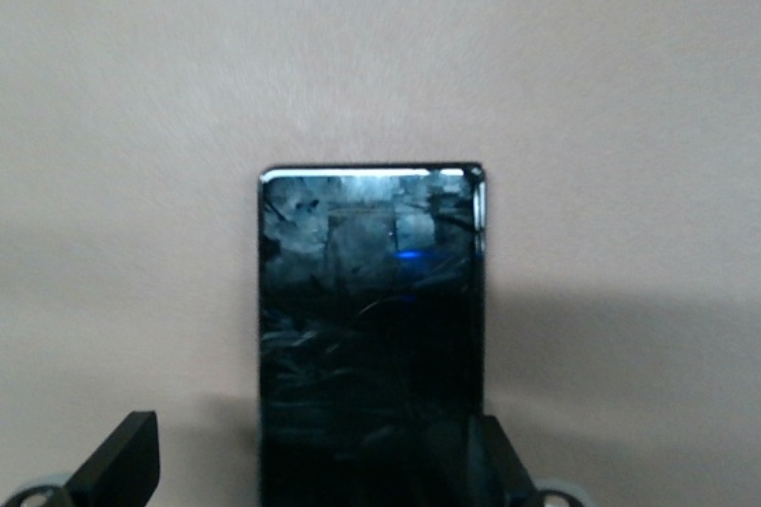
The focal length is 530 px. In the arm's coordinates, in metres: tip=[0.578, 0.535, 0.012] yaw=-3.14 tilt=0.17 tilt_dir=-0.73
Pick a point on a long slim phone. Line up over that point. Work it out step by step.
Long slim phone: pixel (370, 358)
Going straight down, the gripper lands at: (322, 419)
Gap right in the picture ~ 0.016 m
Gap up in the picture ~ 0.020 m
Picture right, in the arm's axes = (cos(yaw), sin(yaw)) = (cos(-3.14), sin(-3.14)) = (-1.000, -0.002)
Picture up, in the arm's axes = (-sin(yaw), cos(yaw)) = (0.002, -1.000)
Move = gap right * picture right + gap up * picture up = 0.016 * (-1.000, -0.002) + 0.020 * (0.002, -1.000) = (-0.016, -0.020) m
New position = tip + move = (0.578, 0.535) + (-0.016, -0.020) = (0.562, 0.515) m
Distance to move = sqrt((-0.016)**2 + (-0.020)**2) = 0.026 m
Already lined up (within 0.02 m)? 0.026 >= 0.02, so no
